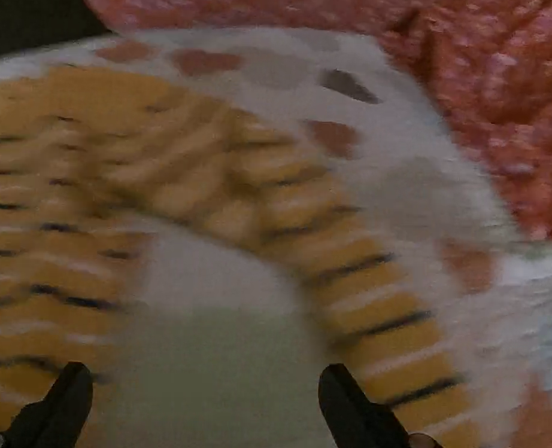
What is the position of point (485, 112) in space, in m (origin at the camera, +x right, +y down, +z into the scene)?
(0.267, -0.144, 0.394)

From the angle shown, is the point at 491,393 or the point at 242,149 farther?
the point at 242,149

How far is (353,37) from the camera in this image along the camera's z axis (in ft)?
1.756

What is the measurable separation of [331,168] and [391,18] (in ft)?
1.198

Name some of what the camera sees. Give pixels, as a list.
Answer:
- sleeve (380, 311)

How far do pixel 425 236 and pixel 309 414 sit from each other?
0.588 feet

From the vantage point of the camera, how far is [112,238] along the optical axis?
0.720ft

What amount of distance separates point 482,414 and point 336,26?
1.777ft

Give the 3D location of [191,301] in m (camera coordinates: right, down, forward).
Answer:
(-0.050, 0.046, 0.211)

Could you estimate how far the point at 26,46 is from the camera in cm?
44.1

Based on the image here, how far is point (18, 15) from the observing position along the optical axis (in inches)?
15.87

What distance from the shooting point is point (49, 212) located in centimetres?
21.7

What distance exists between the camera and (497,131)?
1.212 ft

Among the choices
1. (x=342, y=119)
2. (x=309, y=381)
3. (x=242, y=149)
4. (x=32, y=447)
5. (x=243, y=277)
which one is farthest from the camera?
(x=342, y=119)

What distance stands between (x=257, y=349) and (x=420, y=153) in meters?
0.282

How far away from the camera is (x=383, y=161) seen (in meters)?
0.349

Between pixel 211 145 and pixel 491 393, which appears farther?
pixel 211 145

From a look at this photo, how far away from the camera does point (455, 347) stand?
218 mm
